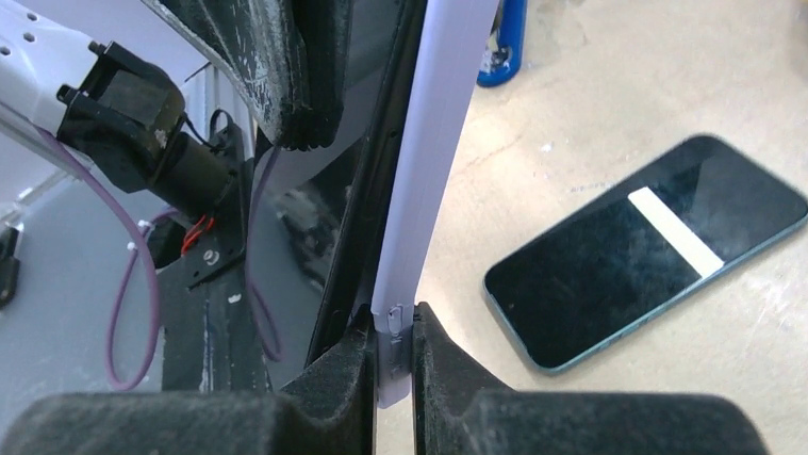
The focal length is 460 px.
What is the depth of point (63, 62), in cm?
31.9
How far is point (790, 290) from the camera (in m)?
0.199
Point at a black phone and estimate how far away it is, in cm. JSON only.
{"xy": [701, 210], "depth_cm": 22.6}
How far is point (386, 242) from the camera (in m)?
0.114
